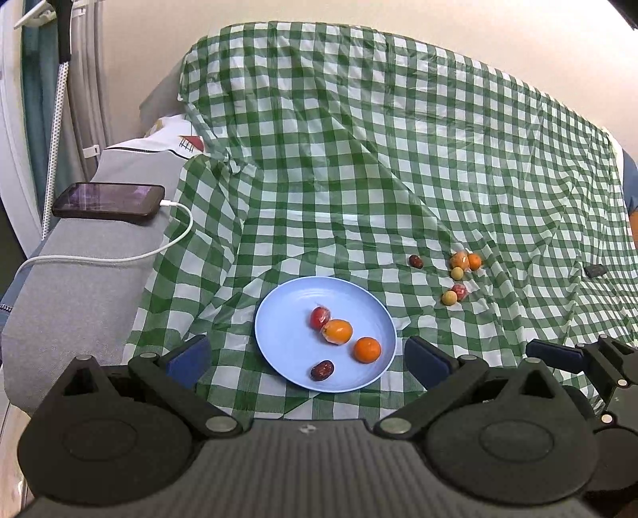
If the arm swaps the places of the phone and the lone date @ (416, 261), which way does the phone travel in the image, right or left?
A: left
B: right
B: right
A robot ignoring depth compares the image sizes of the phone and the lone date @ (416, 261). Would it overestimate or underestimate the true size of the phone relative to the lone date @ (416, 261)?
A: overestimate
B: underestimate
A: overestimate
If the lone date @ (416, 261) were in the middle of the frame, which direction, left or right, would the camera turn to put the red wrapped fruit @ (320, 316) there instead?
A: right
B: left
B: left
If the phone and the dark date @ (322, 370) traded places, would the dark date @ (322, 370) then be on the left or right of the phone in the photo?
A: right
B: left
B: left
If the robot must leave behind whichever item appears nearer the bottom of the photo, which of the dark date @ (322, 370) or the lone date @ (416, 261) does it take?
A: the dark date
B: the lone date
B: the lone date
